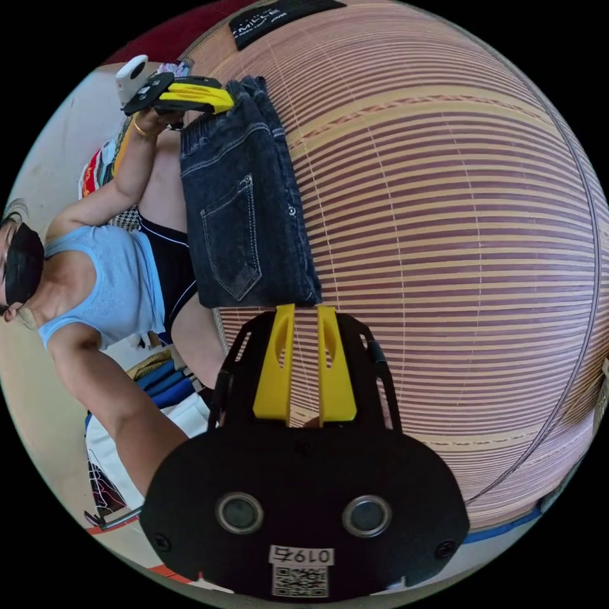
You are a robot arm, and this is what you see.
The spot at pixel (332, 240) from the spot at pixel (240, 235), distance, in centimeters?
17 centimeters
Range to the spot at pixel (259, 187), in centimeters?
25 centimeters
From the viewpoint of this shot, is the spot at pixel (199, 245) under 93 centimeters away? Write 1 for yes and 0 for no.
1
